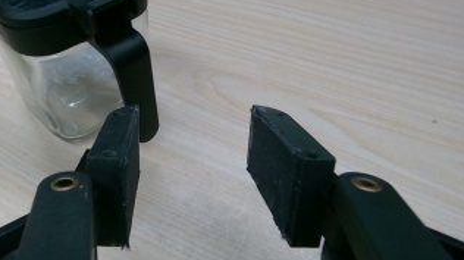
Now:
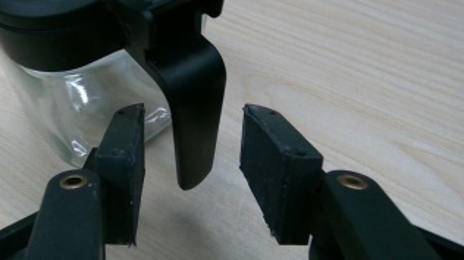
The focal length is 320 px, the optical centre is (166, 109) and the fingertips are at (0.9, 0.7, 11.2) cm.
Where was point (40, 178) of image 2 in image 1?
[38, 150]
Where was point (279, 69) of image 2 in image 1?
[223, 64]
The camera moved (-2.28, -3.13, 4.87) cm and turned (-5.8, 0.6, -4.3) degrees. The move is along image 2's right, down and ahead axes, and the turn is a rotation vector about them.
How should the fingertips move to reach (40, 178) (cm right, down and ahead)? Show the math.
In image 1: (38, 150)
Lens distortion: small
Corrected for the turn = (38, 150) rotated by (5.8, -0.6, 4.3) degrees = (33, 108)
Shift in y = 108 − 178 = -70 px
Pixels from centre = 108 − 109 = -1 px
Depth = (focal length × move down − pixels from centre × move ahead) / shift = (320 × (-3.13) − (-1) × 4.87) / (-70) = (-1001.6 − (-4.87)) / (-70) = -996.73 / (-70) = 14.2 cm
Right of the camera = (x − centre x) × depth / focal length = (40 − 166) × 14.2 / 320 = -5.6 cm
Down from the camera = (y − centre y) × depth / focal length = (178 − 109) × 14.2 / 320 = 3.1 cm
Offset = (right, down, depth) − fingertips = (-5.6, 3.1, 14.2) − (0.9, 0.7, 11.2) = (-6.5, 2.4, 3.0) cm
Between the fingers? no
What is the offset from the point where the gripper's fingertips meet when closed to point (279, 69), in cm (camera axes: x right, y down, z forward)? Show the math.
In image 1: (223, 64)
Lens distortion: small
Corrected for the turn = (223, 64) rotated by (5.8, -0.6, 4.3) degrees = (225, 35)
Shift in x = 225 − 279 = -54 px
Pixels from centre = 225 − 166 = 59 px
Depth = (focal length × move right − pixels from centre × move ahead) / shift = (320 × (-2.28) − 59 × 4.87) / (-54) = (-729.6 − 287.33) / (-54) = -1016.93 / (-54) = 18.8 cm
Right of the camera = (x − centre x) × depth / focal length = (279 − 166) × 18.8 / 320 = 6.6 cm
Down from the camera = (y − centre y) × depth / focal length = (69 − 109) × 18.8 / 320 = -2.4 cm
Offset = (right, down, depth) − fingertips = (6.6, -2.4, 18.8) − (0.9, 0.7, 11.2) = (5.7, -3.1, 7.6) cm
Between the fingers? no
